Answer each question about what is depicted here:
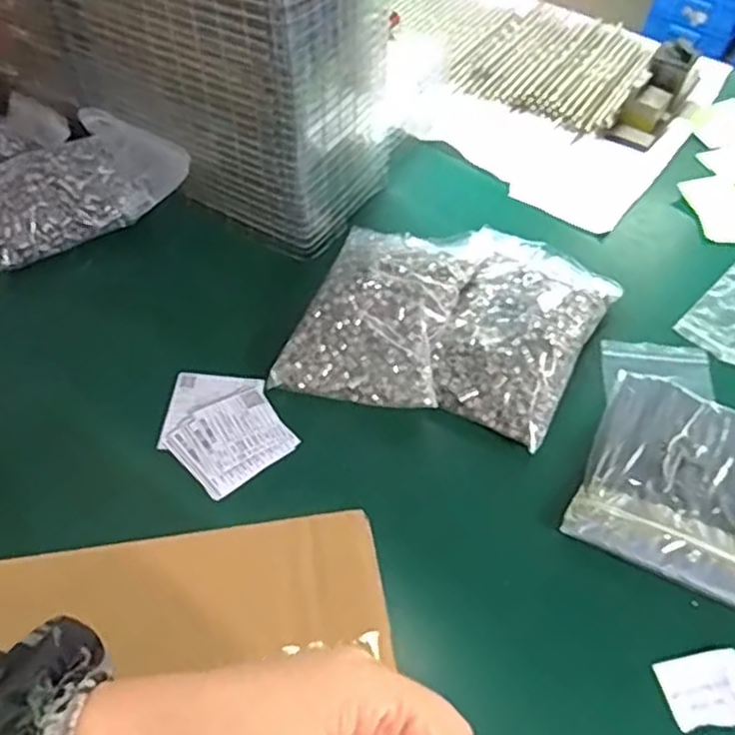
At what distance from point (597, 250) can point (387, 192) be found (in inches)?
9.69

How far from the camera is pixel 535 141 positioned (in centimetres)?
91.0

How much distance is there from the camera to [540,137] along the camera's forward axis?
3.005ft

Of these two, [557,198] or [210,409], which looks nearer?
[210,409]

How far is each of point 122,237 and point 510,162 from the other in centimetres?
46.8

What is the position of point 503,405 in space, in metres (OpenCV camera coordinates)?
(0.117, 0.033, 0.614)

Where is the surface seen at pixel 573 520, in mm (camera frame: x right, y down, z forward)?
(162, 121, 563)

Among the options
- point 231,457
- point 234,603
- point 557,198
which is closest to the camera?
point 234,603

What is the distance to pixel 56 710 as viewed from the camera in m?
0.19

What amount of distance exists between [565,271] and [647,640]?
0.36 metres

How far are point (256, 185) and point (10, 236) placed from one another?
246 mm

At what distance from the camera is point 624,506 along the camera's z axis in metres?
0.56

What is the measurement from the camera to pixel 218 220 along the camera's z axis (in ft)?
2.60

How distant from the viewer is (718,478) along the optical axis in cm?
58.8

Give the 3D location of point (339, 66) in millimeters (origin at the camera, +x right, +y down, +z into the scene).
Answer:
(-26, -274, 652)

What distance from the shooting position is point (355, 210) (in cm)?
80.5

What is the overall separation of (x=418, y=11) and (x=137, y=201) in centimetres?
59.4

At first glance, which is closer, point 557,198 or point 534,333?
point 534,333

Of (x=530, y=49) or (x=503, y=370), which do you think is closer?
(x=503, y=370)

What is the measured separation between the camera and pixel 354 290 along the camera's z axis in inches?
26.07

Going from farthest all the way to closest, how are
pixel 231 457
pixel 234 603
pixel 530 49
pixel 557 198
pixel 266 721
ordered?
pixel 530 49, pixel 557 198, pixel 231 457, pixel 234 603, pixel 266 721

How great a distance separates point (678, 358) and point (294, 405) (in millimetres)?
371

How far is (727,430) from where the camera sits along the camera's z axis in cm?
62.0
